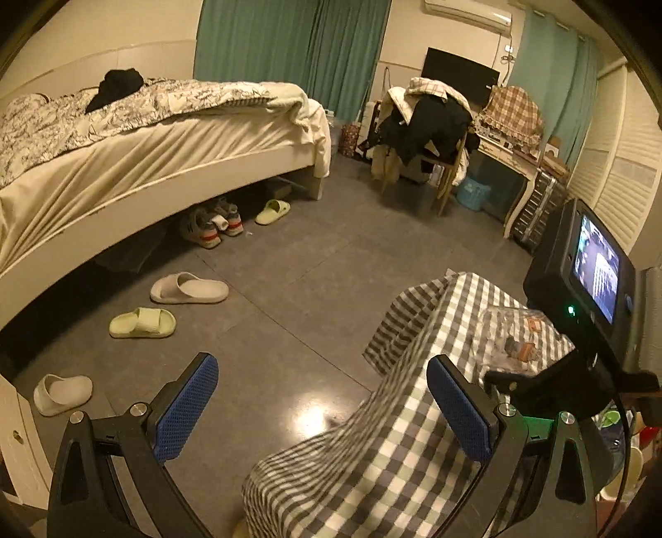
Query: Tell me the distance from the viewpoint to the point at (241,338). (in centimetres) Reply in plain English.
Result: In camera coordinates, the point at (241,338) has a depth of 76 cm.
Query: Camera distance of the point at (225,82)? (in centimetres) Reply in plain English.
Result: The camera sees the point at (225,82) at a depth of 180 cm.
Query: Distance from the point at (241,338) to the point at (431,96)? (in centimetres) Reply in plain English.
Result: The real-world distance between the point at (431,96) and the point at (241,338) is approximately 150 cm.
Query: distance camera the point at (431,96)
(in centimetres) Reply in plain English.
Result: The point at (431,96) lies at roughly 103 cm from the camera.
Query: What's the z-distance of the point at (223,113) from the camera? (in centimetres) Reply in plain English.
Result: The point at (223,113) is at a depth of 71 cm.
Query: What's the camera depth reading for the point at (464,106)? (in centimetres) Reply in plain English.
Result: The estimated depth of the point at (464,106) from the camera is 109 cm.
